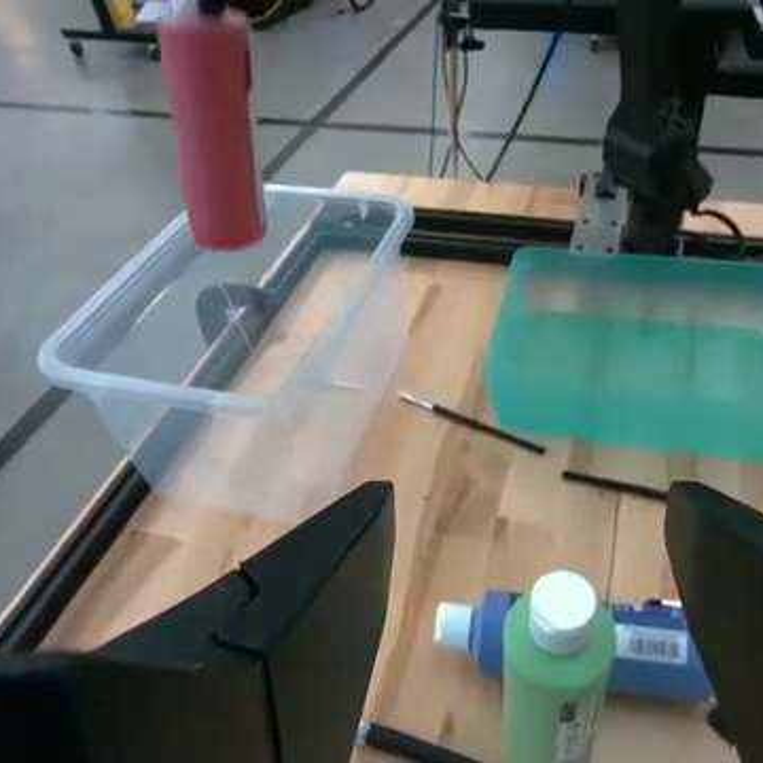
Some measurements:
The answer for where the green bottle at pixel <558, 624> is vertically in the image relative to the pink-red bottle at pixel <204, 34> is down.
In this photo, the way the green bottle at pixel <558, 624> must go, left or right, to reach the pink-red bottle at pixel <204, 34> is left.
